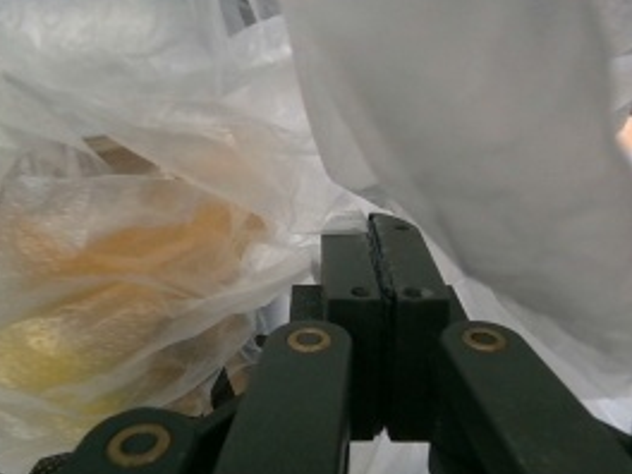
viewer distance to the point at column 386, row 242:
9.7 cm.
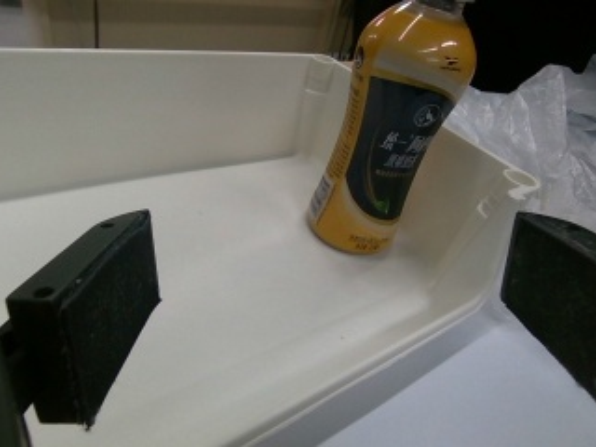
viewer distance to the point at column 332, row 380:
15.7 cm.
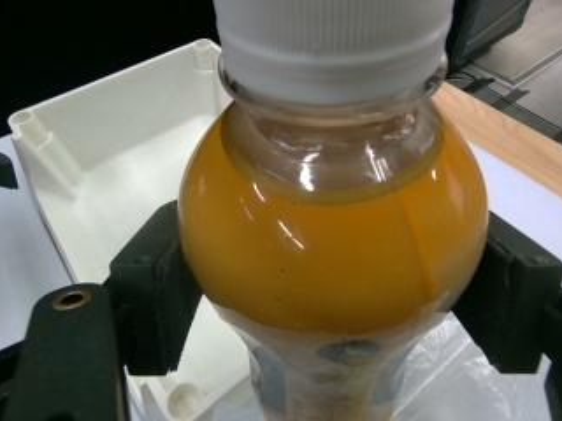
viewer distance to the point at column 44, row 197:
33.8 cm.
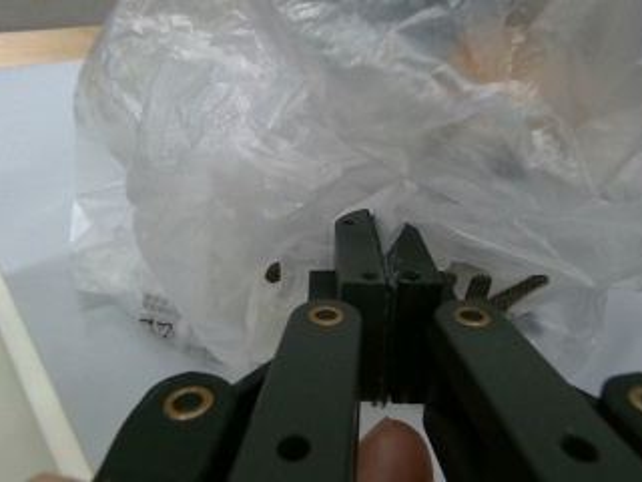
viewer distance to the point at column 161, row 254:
15.3 cm.
